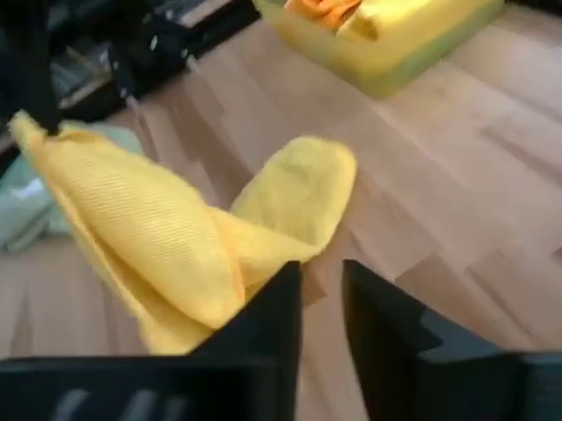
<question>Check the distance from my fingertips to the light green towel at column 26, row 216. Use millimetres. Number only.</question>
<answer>447</answer>
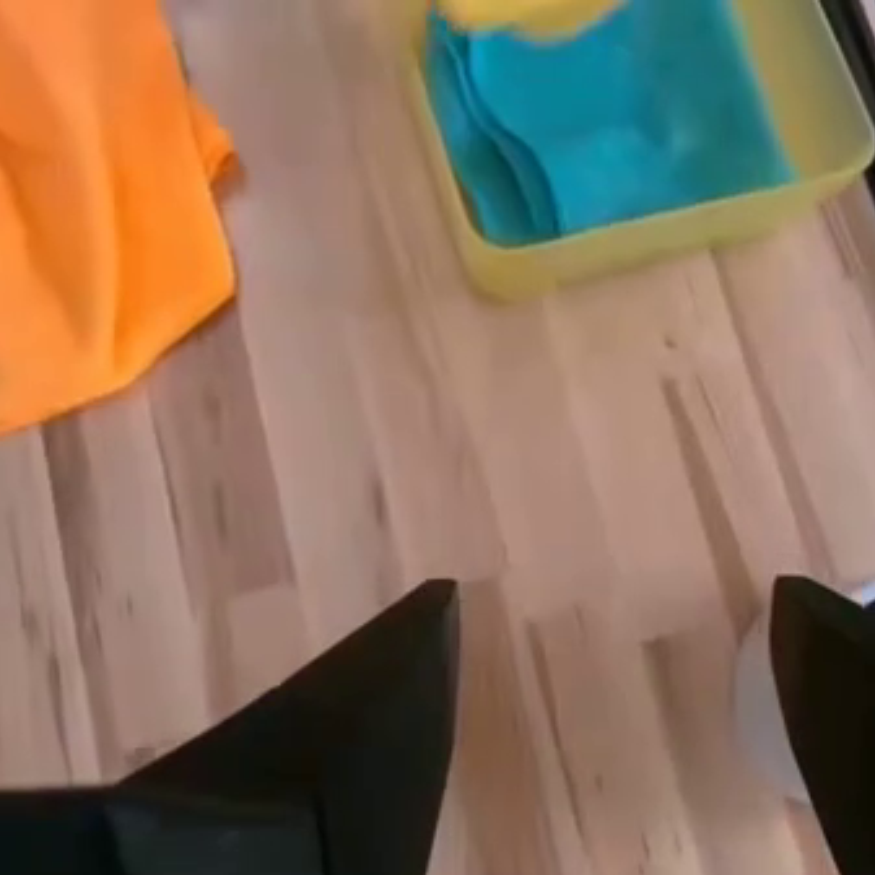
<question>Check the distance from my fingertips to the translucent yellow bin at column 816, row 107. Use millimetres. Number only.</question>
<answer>354</answer>
